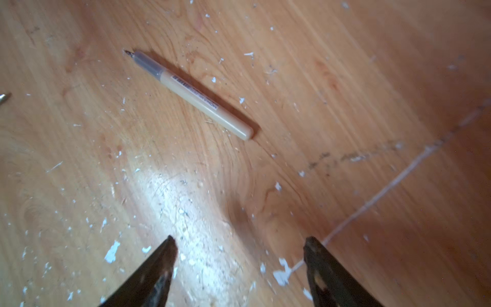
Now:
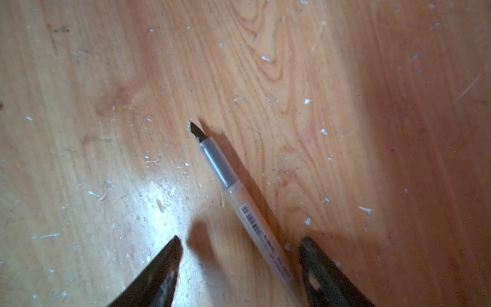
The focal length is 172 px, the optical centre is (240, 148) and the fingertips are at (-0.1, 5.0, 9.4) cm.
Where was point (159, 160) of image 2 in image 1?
[111, 83]
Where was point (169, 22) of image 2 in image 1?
out of view
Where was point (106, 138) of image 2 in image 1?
[76, 84]
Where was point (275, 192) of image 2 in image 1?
[188, 69]
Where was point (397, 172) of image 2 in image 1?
[262, 20]
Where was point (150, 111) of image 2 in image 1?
[98, 54]
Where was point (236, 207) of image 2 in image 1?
[167, 80]
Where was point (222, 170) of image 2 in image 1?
[150, 64]
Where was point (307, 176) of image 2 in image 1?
[205, 50]
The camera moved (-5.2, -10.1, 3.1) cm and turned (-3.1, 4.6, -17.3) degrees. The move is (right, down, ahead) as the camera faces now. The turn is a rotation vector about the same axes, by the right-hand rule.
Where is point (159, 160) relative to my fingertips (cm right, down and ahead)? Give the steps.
Match in image 1: (111, 83)
Lens distortion: small
Corrected for the turn = (111, 83) rotated by (3.1, -4.6, 17.3) degrees = (114, 26)
Disparity in y = 26 - 160 = -134 px
Pixels from centre = 26 - 148 = -122 px
Depth = (focal length * move down - pixels from centre * move ahead) / disparity = (172 * (-10.1) - (-122) * 3.1) / (-134) = (-1737.2 - (-378.2)) / (-134) = -1359 / (-134) = 10.1 cm
Right of the camera = (x - centre x) * depth / focal length = (159 - 240) * 10.1 / 172 = -4.8 cm
Down from the camera = (y - centre y) * depth / focal length = (160 - 148) * 10.1 / 172 = 0.7 cm
Offset = (right, down, depth) - fingertips = (-4.8, 0.7, 10.1) - (-0.1, 5.0, 9.4) = (-4.7, -4.3, 0.7) cm
Would closing now pinch that exact spot? no
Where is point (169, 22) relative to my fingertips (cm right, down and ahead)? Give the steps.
Match in image 1: out of view, so can't triangulate
Depth: about 10.8 cm
Right of the camera: about -4.4 cm
Down from the camera: about -7.5 cm
Offset = (right, down, depth) - fingertips = (-4.4, -7.5, 10.8) - (-0.1, 5.0, 9.4) = (-4.3, -12.5, 1.4) cm
Would closing now pinch that exact spot? no
